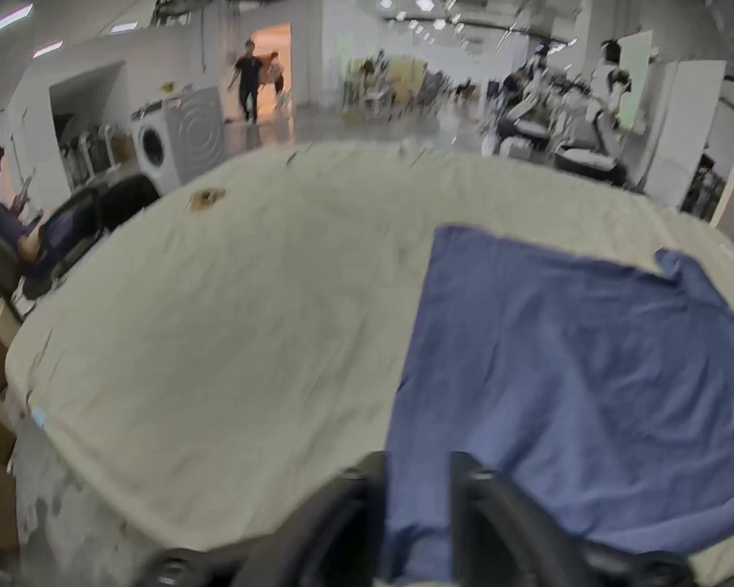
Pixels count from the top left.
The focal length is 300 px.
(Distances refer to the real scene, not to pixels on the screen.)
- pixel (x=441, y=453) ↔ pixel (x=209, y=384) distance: 22.1 cm.
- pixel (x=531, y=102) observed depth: 300.1 cm.
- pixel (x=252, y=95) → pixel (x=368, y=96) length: 308.0 cm.
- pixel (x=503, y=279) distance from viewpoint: 36.1 cm.
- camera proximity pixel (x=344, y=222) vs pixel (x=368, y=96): Pixel (x=344, y=222).
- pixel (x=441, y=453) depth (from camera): 19.9 cm.
